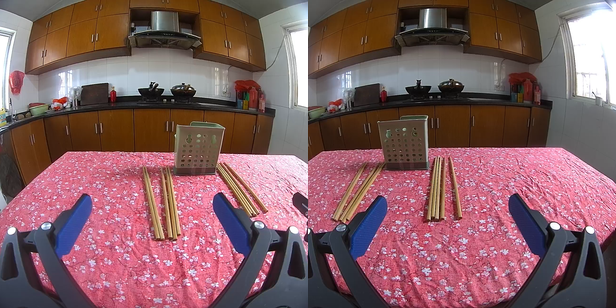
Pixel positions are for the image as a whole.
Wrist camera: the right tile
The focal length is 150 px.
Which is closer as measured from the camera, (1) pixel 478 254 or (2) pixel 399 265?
(2) pixel 399 265

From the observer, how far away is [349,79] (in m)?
1.520

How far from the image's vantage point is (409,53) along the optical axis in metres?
1.606

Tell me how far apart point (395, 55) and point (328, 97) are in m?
1.347

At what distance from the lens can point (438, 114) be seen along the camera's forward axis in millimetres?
1476

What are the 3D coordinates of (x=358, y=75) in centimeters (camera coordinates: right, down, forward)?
(-150.2, -119.5, 153.5)

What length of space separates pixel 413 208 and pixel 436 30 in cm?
178.7

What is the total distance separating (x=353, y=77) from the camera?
152.2cm

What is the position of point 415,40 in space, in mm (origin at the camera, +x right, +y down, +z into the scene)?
(-542, -1450, 1370)

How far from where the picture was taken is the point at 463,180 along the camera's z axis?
36.4 cm

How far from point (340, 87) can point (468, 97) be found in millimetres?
2060

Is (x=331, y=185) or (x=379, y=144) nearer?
(x=331, y=185)

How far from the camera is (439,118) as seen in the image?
4.905 ft

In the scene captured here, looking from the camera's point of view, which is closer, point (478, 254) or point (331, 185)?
point (478, 254)

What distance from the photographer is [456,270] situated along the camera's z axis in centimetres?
15.1

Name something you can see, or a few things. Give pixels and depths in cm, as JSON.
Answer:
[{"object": "table", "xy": [555, 189], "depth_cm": 32.1}, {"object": "pale green perforated utensil holder", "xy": [404, 144], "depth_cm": 36.7}]

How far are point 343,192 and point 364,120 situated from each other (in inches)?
54.71

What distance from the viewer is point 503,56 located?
1772mm
